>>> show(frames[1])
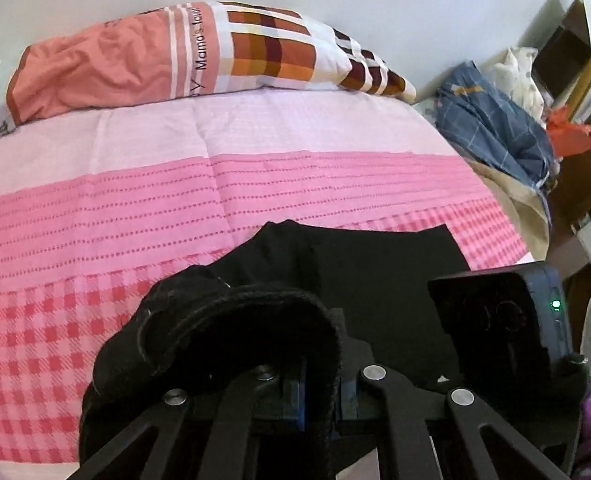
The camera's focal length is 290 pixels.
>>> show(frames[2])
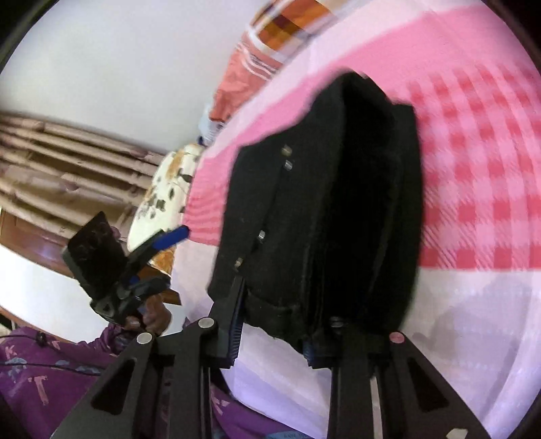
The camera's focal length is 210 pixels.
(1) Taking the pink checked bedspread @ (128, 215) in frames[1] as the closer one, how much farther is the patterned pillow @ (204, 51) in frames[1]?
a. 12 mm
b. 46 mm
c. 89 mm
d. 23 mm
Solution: c. 89 mm
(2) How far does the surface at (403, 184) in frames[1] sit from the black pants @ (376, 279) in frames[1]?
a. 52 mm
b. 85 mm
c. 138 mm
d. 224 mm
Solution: d. 224 mm
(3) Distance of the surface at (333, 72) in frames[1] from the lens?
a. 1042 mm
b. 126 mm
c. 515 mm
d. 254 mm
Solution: c. 515 mm
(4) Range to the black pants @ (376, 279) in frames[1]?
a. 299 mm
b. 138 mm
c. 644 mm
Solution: a. 299 mm
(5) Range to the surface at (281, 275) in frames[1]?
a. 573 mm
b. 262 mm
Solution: b. 262 mm
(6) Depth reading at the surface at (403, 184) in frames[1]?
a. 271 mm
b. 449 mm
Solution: b. 449 mm
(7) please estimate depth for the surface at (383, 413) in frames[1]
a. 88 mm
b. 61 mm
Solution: b. 61 mm
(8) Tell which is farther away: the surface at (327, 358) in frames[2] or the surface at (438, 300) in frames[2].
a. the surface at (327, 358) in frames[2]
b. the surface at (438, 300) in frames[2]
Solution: b. the surface at (438, 300) in frames[2]
